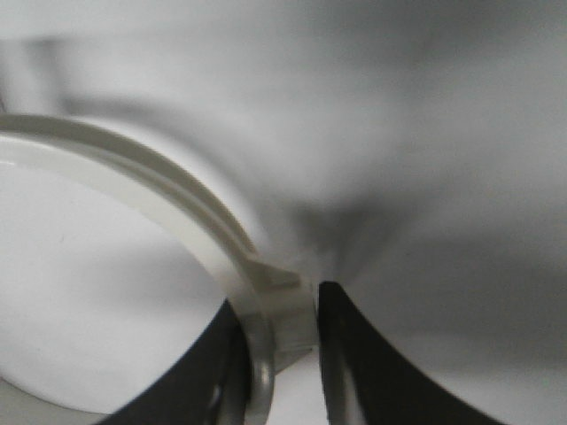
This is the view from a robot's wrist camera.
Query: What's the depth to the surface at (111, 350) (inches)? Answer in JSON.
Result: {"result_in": 6.0}
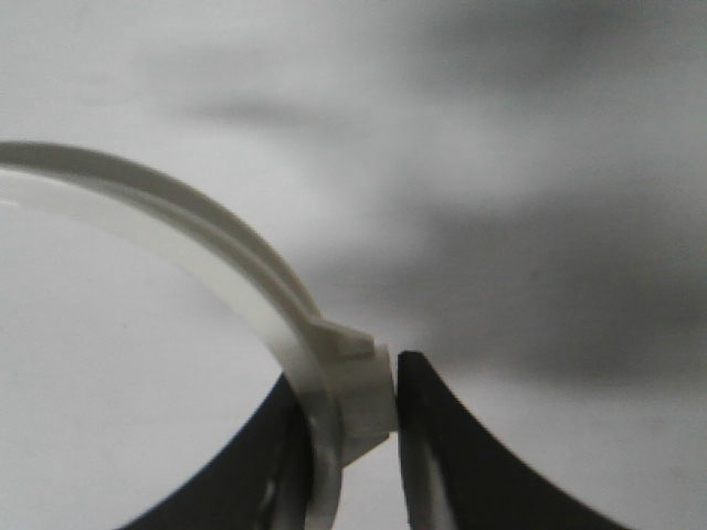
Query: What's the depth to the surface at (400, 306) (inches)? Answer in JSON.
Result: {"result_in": 7.0}
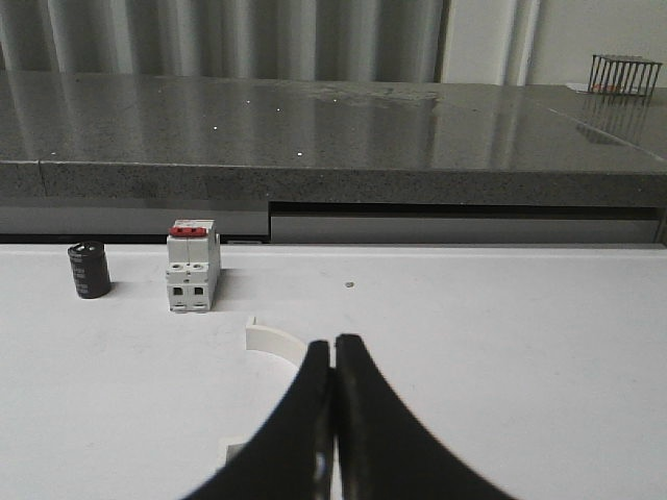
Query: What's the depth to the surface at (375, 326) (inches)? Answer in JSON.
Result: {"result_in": 17.7}
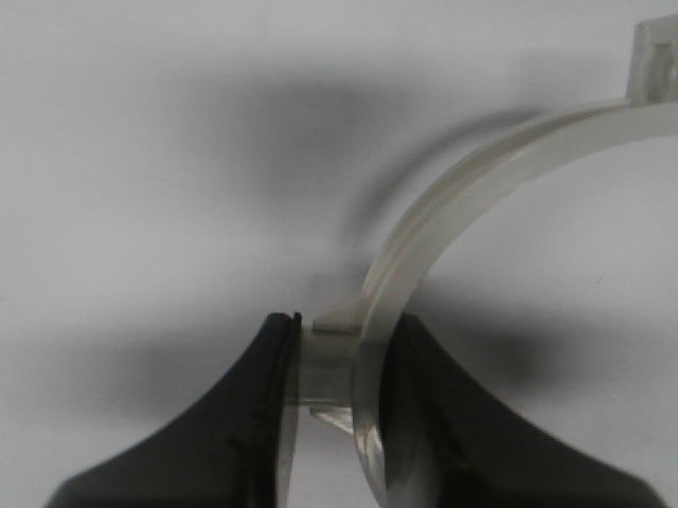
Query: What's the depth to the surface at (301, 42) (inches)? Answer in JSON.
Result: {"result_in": 5.9}
